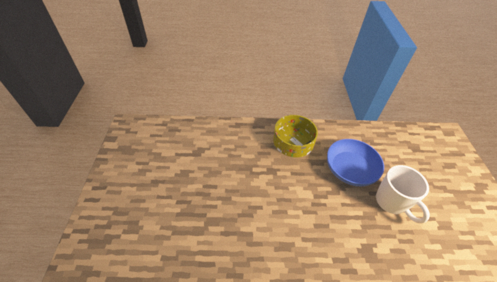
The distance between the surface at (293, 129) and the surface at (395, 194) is 294 millimetres.
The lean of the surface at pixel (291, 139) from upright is 90°.
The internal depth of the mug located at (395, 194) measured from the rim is 76 millimetres.
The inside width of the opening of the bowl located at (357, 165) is 126 millimetres.
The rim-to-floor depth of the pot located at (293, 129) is 41 millimetres.
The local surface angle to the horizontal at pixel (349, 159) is 0°.
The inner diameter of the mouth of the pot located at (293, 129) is 100 millimetres.
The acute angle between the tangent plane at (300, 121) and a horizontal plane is 90°.
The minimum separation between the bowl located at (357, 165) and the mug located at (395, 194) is 8 millimetres.
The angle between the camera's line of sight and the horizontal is 50°.
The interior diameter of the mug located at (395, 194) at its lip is 73 millimetres.
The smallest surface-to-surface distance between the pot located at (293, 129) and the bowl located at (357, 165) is 37 millimetres.
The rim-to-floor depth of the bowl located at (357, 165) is 28 millimetres.
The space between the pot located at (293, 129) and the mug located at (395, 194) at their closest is 170 millimetres.
